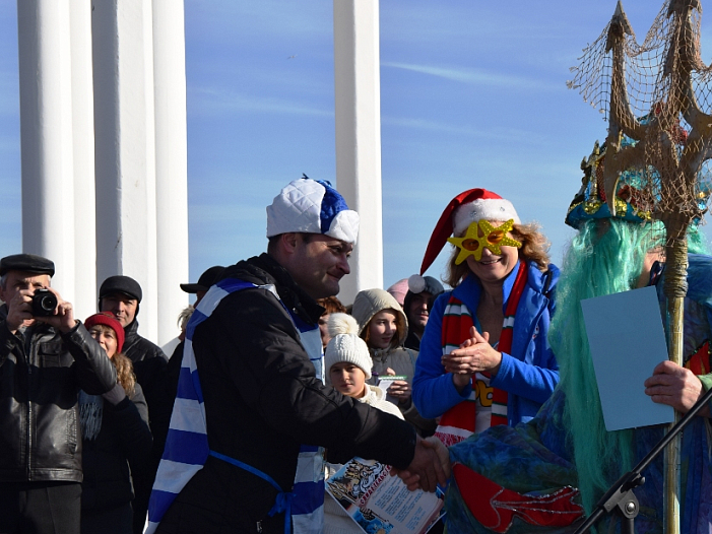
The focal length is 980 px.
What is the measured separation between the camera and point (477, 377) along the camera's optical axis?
13.1 feet

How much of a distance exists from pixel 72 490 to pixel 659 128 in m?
3.54

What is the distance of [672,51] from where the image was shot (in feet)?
8.20

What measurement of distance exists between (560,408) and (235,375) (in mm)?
1015

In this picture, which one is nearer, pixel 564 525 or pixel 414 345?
pixel 564 525

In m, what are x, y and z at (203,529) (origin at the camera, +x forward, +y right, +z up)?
(2.90, -0.45, -0.78)

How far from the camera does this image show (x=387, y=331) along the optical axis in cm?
614

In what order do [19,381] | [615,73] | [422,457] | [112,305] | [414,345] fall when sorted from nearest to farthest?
[615,73] → [422,457] → [19,381] → [112,305] → [414,345]

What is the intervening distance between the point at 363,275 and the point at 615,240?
24.5 ft

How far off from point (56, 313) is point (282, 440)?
82.3 inches

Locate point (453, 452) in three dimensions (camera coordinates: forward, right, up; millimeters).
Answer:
(3248, 326, -619)

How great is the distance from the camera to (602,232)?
285cm

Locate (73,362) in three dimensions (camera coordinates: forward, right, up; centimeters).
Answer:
(496, -142, -48)

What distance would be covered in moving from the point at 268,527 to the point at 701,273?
1.47 m

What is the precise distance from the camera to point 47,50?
757cm

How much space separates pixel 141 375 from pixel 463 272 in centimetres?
239

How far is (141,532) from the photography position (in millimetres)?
5551

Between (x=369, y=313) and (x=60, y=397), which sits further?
(x=369, y=313)

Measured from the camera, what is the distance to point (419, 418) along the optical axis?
5.29 meters

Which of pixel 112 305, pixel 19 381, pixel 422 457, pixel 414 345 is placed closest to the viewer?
pixel 422 457

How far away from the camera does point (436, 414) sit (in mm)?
4051

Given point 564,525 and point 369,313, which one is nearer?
point 564,525

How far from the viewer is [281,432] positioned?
2898mm
